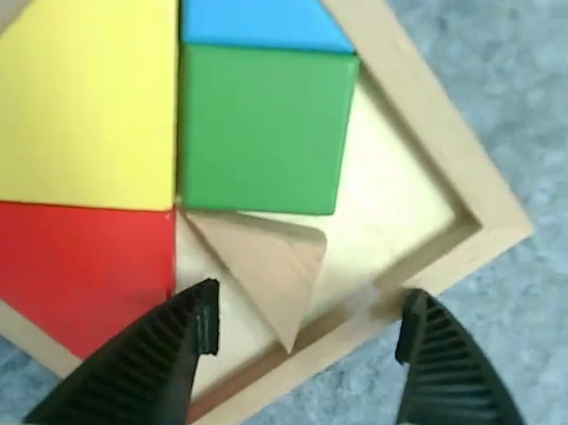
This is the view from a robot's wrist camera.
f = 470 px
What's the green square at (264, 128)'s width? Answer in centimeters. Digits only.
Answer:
3.6
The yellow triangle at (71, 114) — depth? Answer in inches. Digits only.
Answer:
4.0
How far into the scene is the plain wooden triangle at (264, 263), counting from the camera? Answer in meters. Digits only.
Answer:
0.115
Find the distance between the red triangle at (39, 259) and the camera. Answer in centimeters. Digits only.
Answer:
11.7
